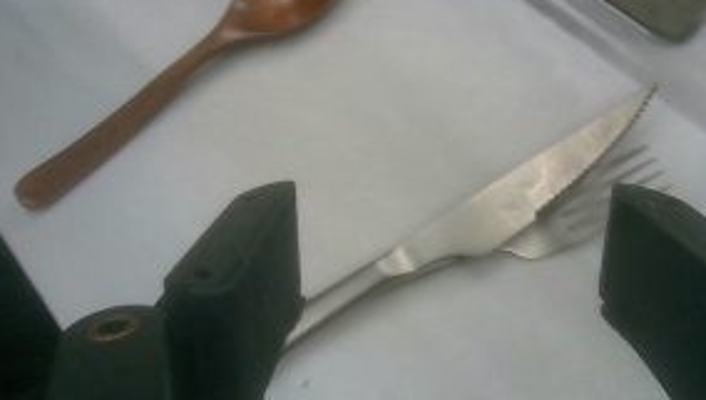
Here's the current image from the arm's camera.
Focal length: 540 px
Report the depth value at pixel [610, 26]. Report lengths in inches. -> about 9.0 inches
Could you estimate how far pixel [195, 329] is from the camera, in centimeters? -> about 7.0 centimeters
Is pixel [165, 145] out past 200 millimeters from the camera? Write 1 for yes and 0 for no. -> 1
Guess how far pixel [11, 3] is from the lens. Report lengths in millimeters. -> about 286 millimeters
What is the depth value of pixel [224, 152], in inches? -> about 9.4 inches
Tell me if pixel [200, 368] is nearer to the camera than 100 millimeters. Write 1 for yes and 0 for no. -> 1
